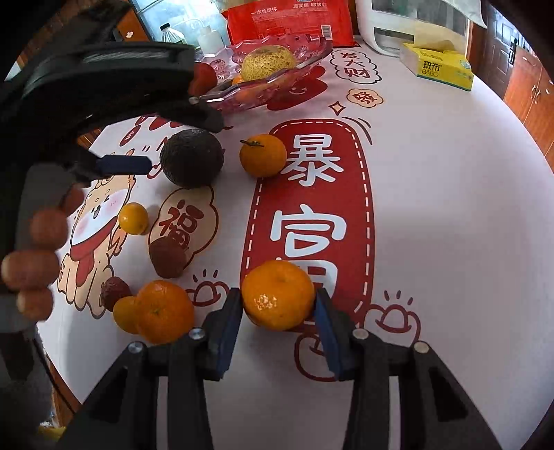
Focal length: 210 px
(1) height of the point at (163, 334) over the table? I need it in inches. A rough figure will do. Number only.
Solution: 1
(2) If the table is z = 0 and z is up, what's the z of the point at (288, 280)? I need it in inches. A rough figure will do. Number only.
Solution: 1
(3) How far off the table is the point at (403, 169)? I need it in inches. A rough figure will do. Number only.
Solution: 0
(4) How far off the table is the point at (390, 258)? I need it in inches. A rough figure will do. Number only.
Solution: 0
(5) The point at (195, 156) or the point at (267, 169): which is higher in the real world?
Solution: point at (195, 156)
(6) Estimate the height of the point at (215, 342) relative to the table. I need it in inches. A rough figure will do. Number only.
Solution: 2
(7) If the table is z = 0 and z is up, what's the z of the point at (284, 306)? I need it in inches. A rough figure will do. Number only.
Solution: 1
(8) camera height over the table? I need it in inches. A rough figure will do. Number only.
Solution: 5
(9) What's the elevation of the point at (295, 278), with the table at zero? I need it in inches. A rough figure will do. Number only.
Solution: 1
